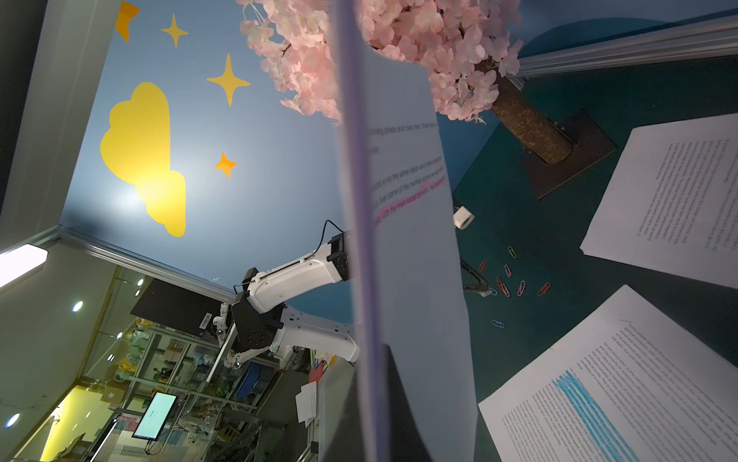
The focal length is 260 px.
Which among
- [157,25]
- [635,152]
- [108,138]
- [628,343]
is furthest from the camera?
[108,138]

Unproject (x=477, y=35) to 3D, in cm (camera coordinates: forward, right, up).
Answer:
(35.9, 14.9, 23.3)

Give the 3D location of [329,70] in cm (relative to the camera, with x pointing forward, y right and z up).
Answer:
(37.5, -5.8, 19.6)

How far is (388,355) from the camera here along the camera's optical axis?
82mm

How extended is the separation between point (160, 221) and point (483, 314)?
917mm

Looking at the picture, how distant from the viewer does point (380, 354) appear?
83 millimetres

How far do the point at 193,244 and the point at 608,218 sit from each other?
103.1 cm

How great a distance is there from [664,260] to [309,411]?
1122mm

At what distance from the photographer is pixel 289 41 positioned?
395 mm

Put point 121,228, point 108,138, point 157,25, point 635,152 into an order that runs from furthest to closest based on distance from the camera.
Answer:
point 121,228 > point 108,138 > point 157,25 > point 635,152

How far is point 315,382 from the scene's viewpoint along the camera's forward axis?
1.092 meters

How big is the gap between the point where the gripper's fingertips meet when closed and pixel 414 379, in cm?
1.9

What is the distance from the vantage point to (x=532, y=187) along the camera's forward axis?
569mm

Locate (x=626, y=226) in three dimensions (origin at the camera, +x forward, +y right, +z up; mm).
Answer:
(389, 387, -16)

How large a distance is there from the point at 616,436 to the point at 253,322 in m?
0.571

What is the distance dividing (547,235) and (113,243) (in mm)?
1151

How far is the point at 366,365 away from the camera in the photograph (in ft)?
0.264

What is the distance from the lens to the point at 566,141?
512 mm

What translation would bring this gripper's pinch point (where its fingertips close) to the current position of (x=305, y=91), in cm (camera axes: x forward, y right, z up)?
(28.8, -9.5, 22.2)

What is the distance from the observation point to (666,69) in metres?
0.434

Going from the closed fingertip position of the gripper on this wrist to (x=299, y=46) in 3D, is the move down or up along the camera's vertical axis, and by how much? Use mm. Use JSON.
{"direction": "up", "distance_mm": 276}

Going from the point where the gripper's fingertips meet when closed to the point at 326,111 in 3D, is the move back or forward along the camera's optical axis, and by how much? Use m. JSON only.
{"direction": "forward", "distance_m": 0.311}

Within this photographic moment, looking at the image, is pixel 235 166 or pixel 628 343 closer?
pixel 628 343

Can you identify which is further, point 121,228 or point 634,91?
point 121,228

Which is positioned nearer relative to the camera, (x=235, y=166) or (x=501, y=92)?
(x=501, y=92)

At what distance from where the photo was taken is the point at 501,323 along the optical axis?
19.61 inches

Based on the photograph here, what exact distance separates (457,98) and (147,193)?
85.5cm
